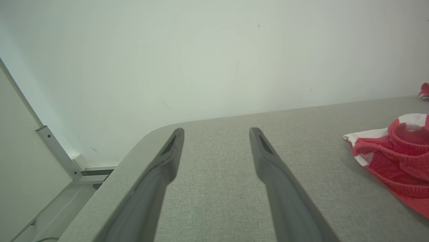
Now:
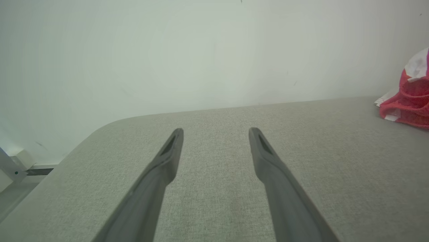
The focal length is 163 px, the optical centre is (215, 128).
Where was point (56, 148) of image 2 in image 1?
[107, 152]
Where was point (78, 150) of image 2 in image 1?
[137, 149]
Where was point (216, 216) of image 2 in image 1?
[246, 185]
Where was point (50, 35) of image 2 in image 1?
[108, 63]
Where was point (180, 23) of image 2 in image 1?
[209, 47]
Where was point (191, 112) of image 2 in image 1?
[220, 119]
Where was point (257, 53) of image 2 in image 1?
[274, 67]
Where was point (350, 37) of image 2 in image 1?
[359, 46]
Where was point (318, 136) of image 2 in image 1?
[325, 132]
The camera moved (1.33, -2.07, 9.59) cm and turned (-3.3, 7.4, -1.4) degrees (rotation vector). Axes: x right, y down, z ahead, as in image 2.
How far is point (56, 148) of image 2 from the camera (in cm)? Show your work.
Same point in image 1: (107, 152)
Lens distortion: too large to triangulate
Depth by eye ≈ 68.2 cm
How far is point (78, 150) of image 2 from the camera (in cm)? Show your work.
Same point in image 1: (137, 149)
Lens distortion: too large to triangulate
Depth by eye ≈ 34.7 cm
